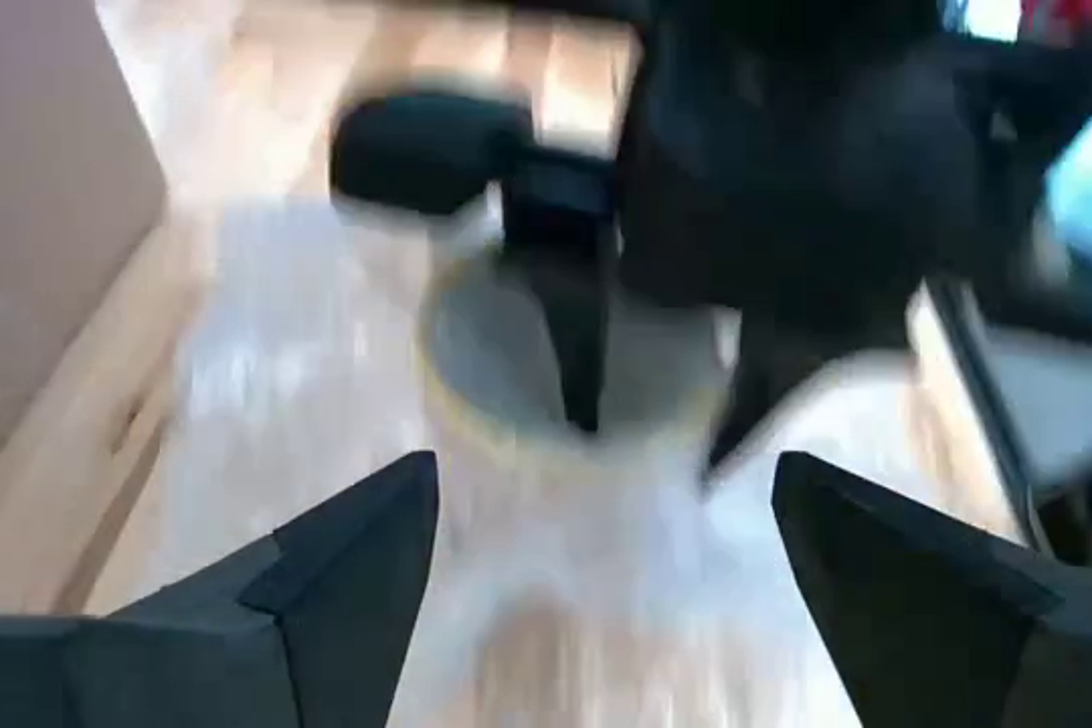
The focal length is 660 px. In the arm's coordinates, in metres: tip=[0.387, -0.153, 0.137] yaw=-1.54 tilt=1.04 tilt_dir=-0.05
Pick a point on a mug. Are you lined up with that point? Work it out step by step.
Mug: at (508, 365)
Spot straight below the gripper: (523, 696)
Offset right in the image ~ -0.012 m
Offset up in the image ~ 0.140 m
Image right, in the arm's axes = (cos(yaw), sin(yaw)) = (cos(-1.54), sin(-1.54)) = (0.031, -1.000)
Image up, in the arm's axes = (-sin(yaw), cos(yaw)) = (1.000, 0.031)
Move = offset right * image right + offset up * image up = -0.012 * (0.031, -1.000) + 0.140 * (1.000, 0.031) = (0.140, 0.016) m
New position = tip + move = (0.387, -0.153) + (0.140, 0.016) = (0.527, -0.137) m
Length of the move = sqrt(0.140**2 + 0.016**2) = 0.141 m
Lined up (within 0.02 m)? 0.141 >= 0.02, so no
